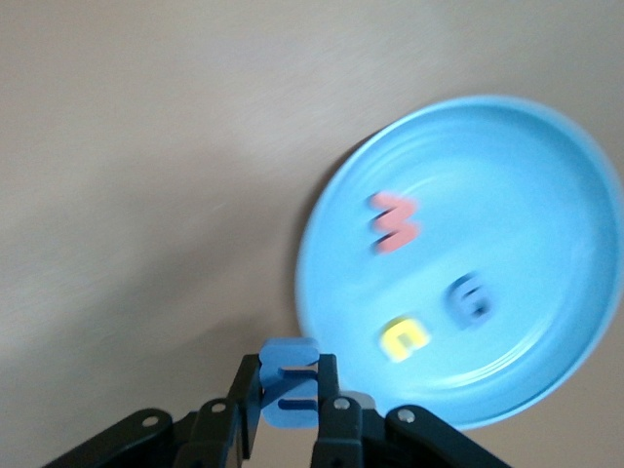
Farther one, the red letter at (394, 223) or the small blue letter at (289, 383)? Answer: the red letter
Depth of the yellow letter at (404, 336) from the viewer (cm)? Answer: 23.4 cm
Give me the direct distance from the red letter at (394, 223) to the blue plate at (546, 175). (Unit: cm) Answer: 9.7 cm
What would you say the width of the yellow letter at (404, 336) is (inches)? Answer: 1.1 in
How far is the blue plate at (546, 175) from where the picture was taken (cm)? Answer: 22.5 cm
